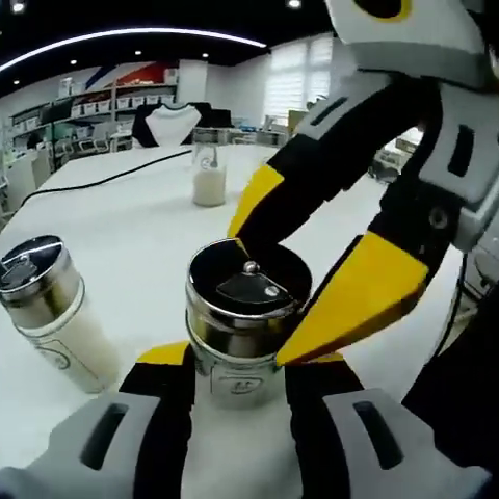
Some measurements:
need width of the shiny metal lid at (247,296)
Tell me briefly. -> Just about 36 mm.
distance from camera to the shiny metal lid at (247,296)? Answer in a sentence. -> It's about 65 mm away.
